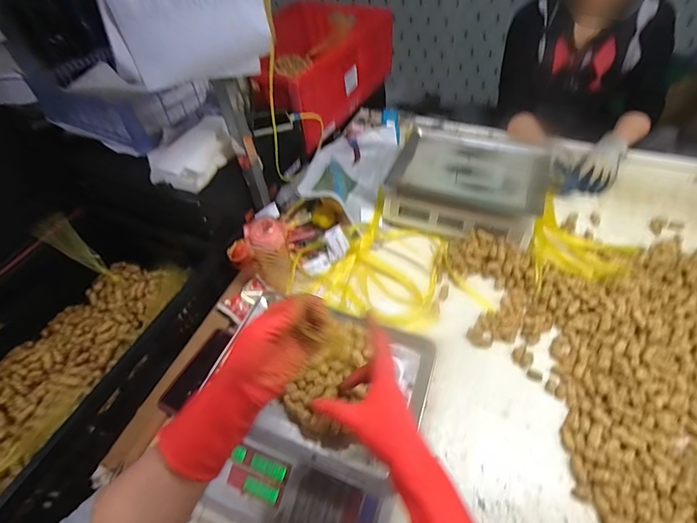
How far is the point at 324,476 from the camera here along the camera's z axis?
1.706 ft

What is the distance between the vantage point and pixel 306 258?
0.842 m

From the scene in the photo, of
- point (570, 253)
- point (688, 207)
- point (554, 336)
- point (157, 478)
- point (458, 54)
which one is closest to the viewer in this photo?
point (157, 478)

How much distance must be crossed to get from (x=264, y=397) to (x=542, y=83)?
1181 mm

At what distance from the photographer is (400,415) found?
0.383 m

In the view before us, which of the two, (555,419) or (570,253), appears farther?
(570,253)

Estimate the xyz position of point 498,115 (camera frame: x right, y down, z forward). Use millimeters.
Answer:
(495, -481, 1203)

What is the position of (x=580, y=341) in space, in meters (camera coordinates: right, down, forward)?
(0.440, 0.153, 0.693)

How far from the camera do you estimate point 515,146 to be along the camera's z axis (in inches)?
35.61

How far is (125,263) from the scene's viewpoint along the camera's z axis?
0.952 m

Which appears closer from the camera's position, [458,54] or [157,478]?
[157,478]

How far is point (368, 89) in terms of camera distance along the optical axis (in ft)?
4.072

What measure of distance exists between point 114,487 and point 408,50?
264.9 cm

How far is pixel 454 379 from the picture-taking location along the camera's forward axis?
0.687 metres

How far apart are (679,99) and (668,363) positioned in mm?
2251

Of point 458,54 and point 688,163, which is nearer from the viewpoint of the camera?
point 688,163

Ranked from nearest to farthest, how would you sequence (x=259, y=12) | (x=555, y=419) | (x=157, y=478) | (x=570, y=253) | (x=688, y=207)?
1. (x=157, y=478)
2. (x=259, y=12)
3. (x=555, y=419)
4. (x=570, y=253)
5. (x=688, y=207)

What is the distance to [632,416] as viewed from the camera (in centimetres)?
58.7

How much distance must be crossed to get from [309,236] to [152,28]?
0.502m

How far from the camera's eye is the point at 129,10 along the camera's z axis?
0.457 metres

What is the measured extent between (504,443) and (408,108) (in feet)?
8.172

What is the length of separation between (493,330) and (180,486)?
1.928ft

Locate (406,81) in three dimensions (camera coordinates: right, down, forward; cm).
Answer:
(40.0, -124.0, 252.5)
